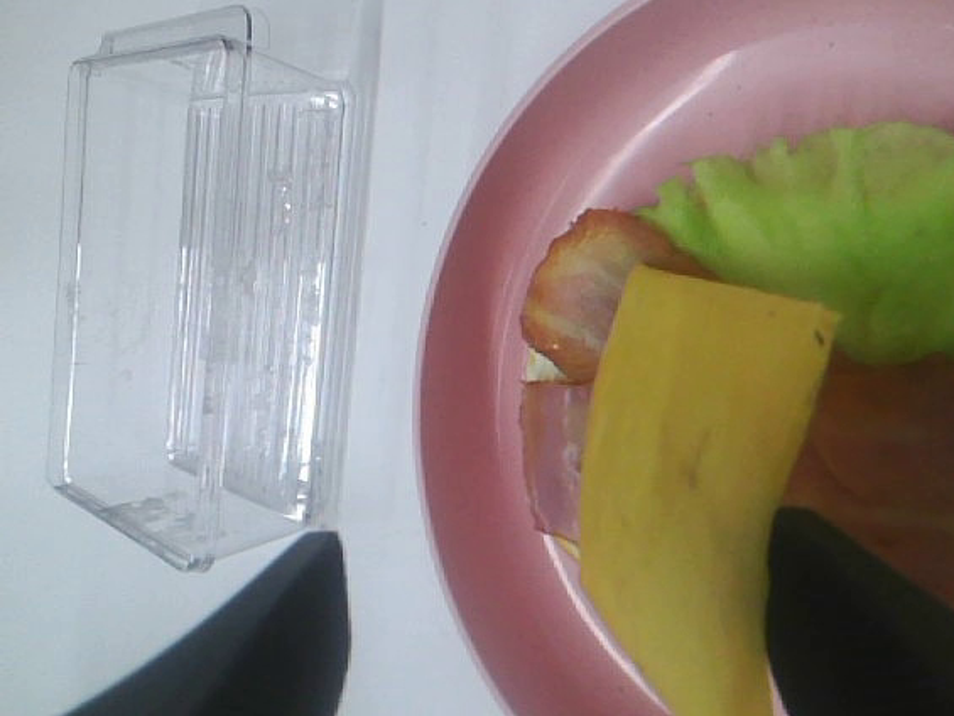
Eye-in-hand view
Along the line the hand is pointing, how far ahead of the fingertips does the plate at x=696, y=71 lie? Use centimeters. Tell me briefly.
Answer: Something like 11.4 cm.
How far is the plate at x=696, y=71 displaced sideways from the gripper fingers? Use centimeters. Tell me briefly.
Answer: 4.0 cm right, roughly.
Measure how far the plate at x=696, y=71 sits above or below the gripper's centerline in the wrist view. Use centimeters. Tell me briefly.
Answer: Just 6.4 cm up.
